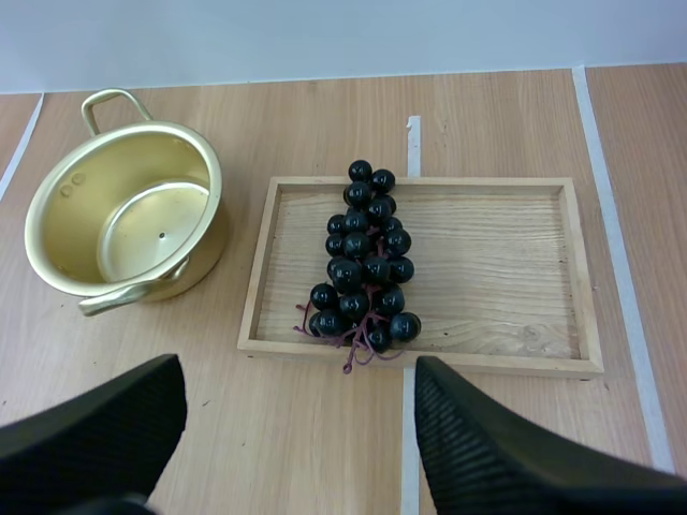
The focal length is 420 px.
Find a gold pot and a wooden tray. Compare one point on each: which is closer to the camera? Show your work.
Gold pot: pixel (127, 217), depth ~ 41.1 cm
Wooden tray: pixel (499, 290), depth ~ 32.7 cm
Compare the depths: 32.7 < 41.1
Closer: wooden tray
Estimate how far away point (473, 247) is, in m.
0.344
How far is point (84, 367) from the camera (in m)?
0.354
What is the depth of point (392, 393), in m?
0.313
